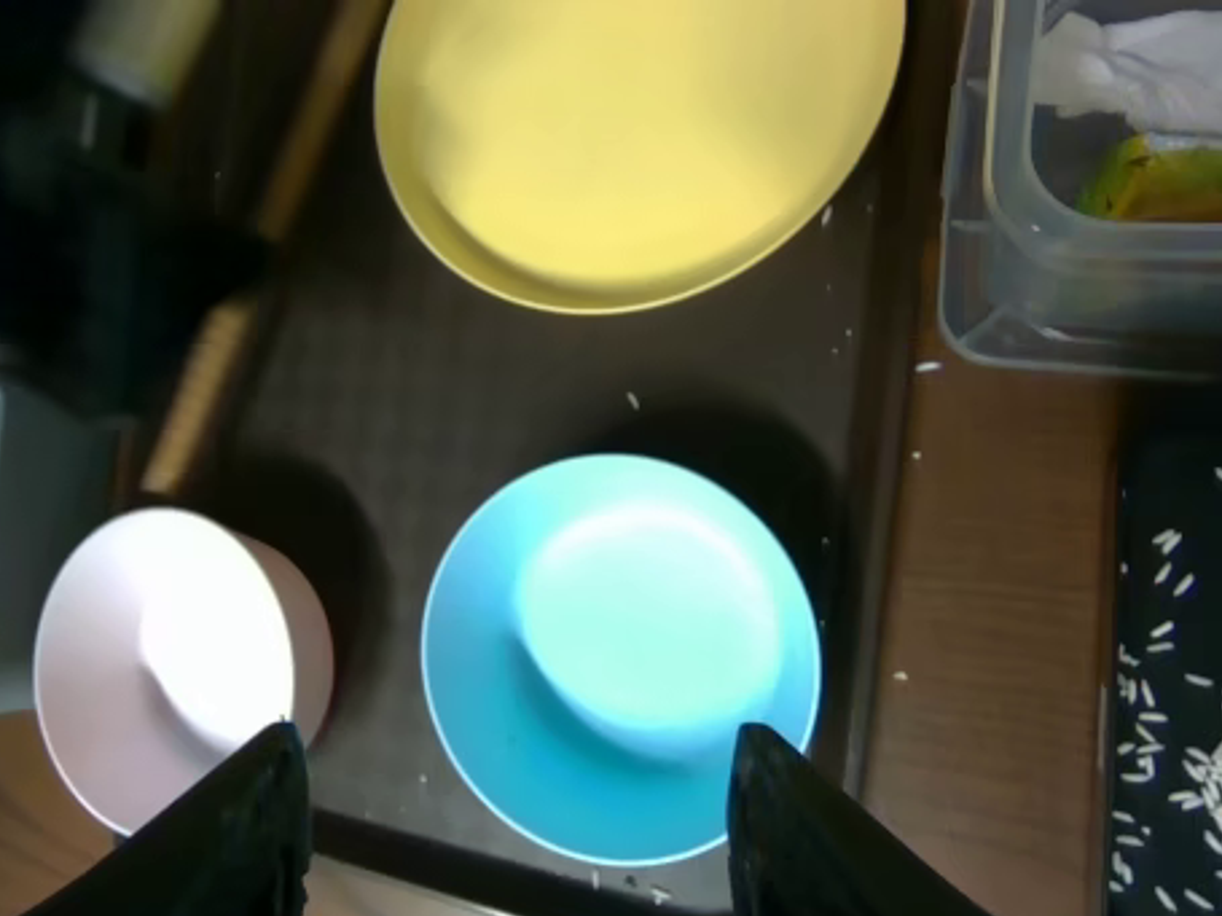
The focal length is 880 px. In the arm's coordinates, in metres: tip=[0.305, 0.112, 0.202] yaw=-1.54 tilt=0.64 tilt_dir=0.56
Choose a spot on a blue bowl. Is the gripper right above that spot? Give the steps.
Blue bowl: at (619, 640)
Going straight down, the gripper lands at: (732, 650)
Offset right in the picture ≈ -0.038 m
Offset up in the picture ≈ 0.002 m
Picture right, in the arm's axes = (cos(yaw), sin(yaw)) = (cos(-1.54), sin(-1.54)) = (0.031, -1.000)
Picture up, in the arm's axes = (-sin(yaw), cos(yaw)) = (1.000, 0.031)
Move = offset right × picture right + offset up × picture up = -0.038 × (0.031, -1.000) + 0.002 × (1.000, 0.031) = (0.001, 0.038) m
New position = tip + move = (0.305, 0.112) + (0.001, 0.038) = (0.306, 0.150) m
Distance to move = √(0.001² + 0.038²) = 0.038 m
Lined up (within 0.02 m)? 0.038 ≥ 0.02, so no
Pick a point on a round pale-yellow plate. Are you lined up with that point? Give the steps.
Round pale-yellow plate: at (627, 135)
Going straight down, the gripper lands at: (732, 650)
Offset right in the picture ≈ -0.031 m
Offset up in the picture ≈ 0.182 m
Picture right, in the arm's axes = (cos(yaw), sin(yaw)) = (cos(-1.54), sin(-1.54)) = (0.031, -1.000)
Picture up, in the arm's axes = (-sin(yaw), cos(yaw)) = (1.000, 0.031)
Move = offset right × picture right + offset up × picture up = -0.031 × (0.031, -1.000) + 0.182 × (1.000, 0.031) = (0.181, 0.037) m
New position = tip + move = (0.305, 0.112) + (0.181, 0.037) = (0.486, 0.149) m
Distance to move = √(0.181² + 0.037²) = 0.185 m
Lined up (within 0.02 m)? 0.185 ≥ 0.02, so no
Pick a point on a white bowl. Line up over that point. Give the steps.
White bowl: at (183, 632)
Going straight down, the gripper lands at: (732, 650)
Offset right in the picture ≈ -0.220 m
Offset up in the picture ≈ 0.001 m
Picture right, in the arm's axes = (cos(yaw), sin(yaw)) = (cos(-1.54), sin(-1.54)) = (0.031, -1.000)
Picture up, in the arm's axes = (-sin(yaw), cos(yaw)) = (1.000, 0.031)
Move = offset right × picture right + offset up × picture up = -0.220 × (0.031, -1.000) + 0.001 × (1.000, 0.031) = (-0.006, 0.220) m
New position = tip + move = (0.305, 0.112) + (-0.006, 0.220) = (0.299, 0.332) m
Distance to move = √((-0.006)² + 0.220²) = 0.220 m
Lined up already (within 0.02 m)? 0.220 ≥ 0.02, so no
